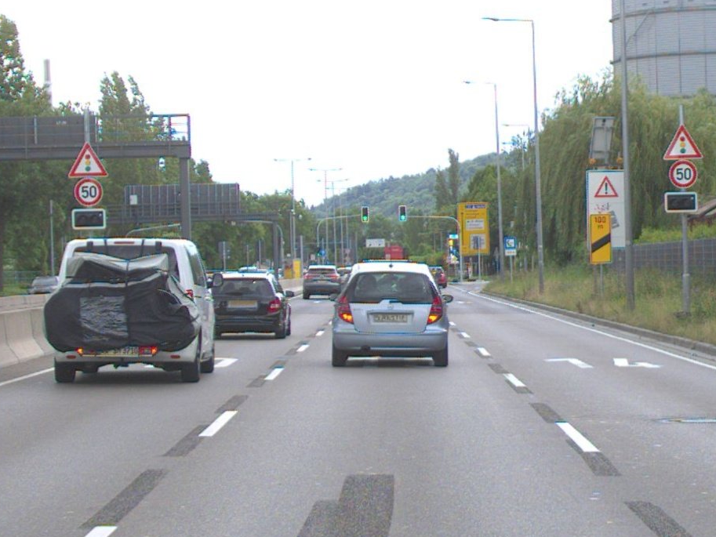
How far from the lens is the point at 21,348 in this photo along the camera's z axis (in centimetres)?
4024

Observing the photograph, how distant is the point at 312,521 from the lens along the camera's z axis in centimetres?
1607

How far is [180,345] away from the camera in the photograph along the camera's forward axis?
108 feet

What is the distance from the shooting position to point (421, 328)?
39277 millimetres

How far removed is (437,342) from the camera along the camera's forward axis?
39343 mm

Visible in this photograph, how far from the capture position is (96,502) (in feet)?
56.9

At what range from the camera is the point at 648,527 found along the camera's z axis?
15562 millimetres
